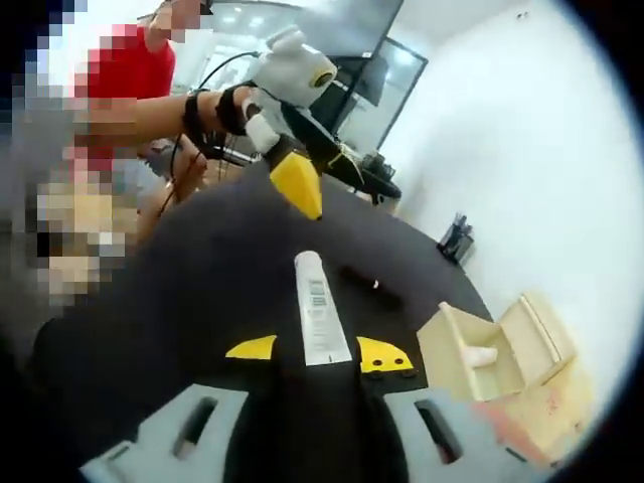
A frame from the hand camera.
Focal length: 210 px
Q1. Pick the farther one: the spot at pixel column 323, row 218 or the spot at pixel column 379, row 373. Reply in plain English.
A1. Of the spot at pixel column 323, row 218 and the spot at pixel column 379, row 373, the camera is farther from the spot at pixel column 323, row 218.

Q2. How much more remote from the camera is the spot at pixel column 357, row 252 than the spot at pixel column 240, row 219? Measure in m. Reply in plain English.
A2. Behind the spot at pixel column 240, row 219, at a greater camera distance, sits the spot at pixel column 357, row 252, by 0.074 metres.

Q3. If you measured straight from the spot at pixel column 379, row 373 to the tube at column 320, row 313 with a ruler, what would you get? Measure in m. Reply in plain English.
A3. The direct distance between the spot at pixel column 379, row 373 and the tube at column 320, row 313 works out to 0.111 metres.

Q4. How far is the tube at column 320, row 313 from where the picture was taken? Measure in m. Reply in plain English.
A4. The depth of the tube at column 320, row 313 is 0.179 metres.

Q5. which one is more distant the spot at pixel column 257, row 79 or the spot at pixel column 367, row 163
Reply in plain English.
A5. Depth comparison of the spot at pixel column 257, row 79 and the spot at pixel column 367, row 163: the farther is the spot at pixel column 367, row 163.

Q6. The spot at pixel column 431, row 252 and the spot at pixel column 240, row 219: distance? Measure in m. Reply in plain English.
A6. Taking depth into account, the spot at pixel column 431, row 252 and the spot at pixel column 240, row 219 are 0.502 metres apart.

